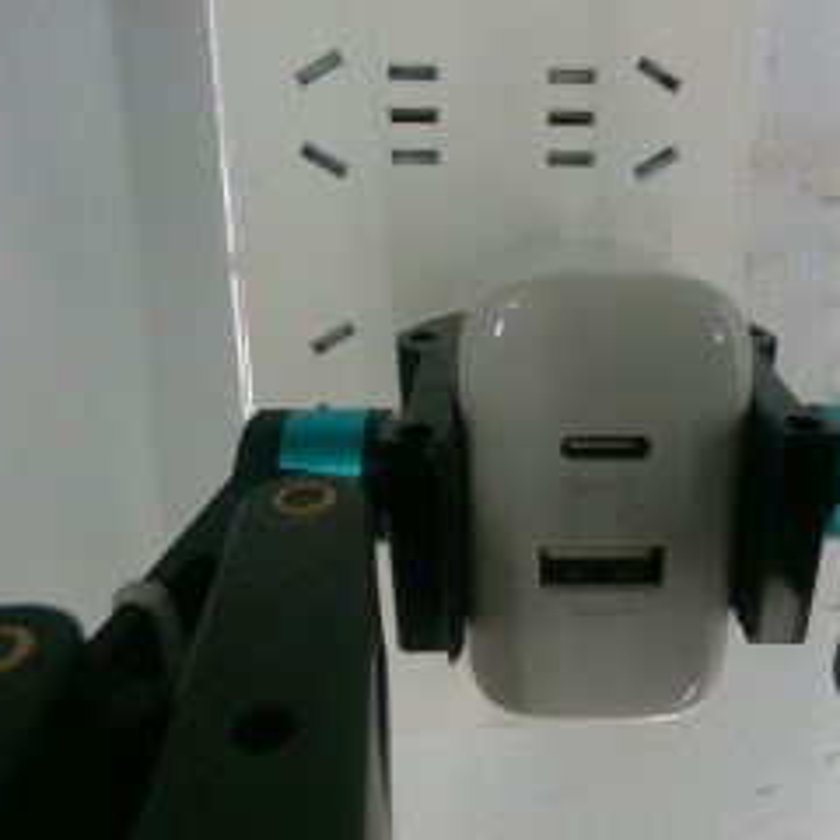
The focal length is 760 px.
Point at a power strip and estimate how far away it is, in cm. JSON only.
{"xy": [453, 131], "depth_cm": 12.1}
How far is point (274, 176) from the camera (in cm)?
12.1
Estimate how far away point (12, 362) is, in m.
0.151
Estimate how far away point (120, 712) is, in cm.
6.0
